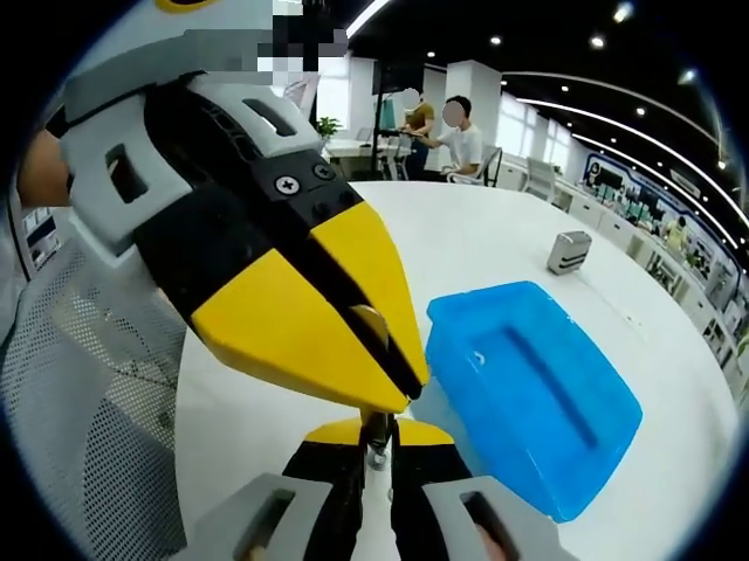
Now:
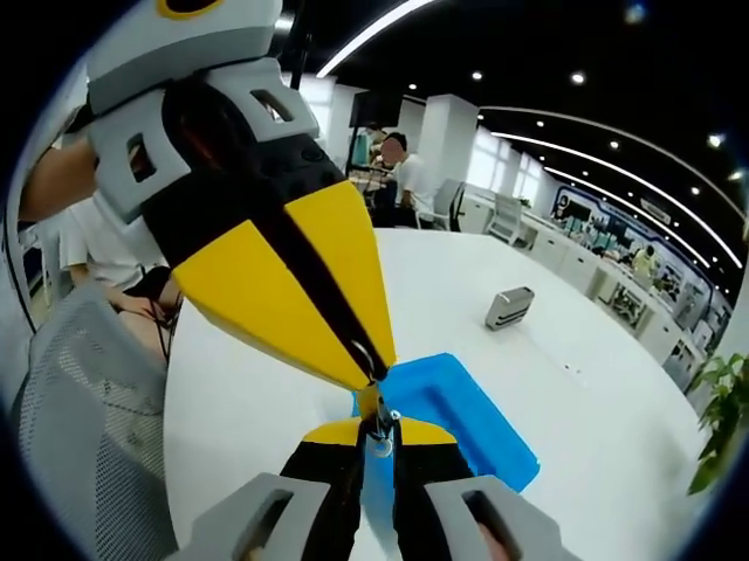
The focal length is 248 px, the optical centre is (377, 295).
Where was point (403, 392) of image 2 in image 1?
[477, 332]
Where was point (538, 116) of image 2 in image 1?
[563, 81]
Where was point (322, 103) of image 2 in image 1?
[340, 77]
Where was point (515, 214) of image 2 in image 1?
[549, 179]
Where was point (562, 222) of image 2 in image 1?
[594, 190]
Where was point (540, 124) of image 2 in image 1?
[565, 89]
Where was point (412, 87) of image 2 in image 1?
[430, 54]
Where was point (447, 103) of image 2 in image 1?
[469, 69]
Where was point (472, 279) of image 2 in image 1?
[523, 227]
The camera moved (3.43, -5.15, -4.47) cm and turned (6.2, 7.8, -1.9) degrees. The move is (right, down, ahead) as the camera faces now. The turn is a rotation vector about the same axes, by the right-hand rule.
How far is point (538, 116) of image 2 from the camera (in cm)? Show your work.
Match in image 1: (563, 81)
Lens distortion: too large to triangulate
Estimated depth ≈ 253.0 cm
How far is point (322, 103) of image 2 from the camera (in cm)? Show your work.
Match in image 1: (340, 77)
Lens distortion: too large to triangulate
Estimated depth ≈ 307.6 cm
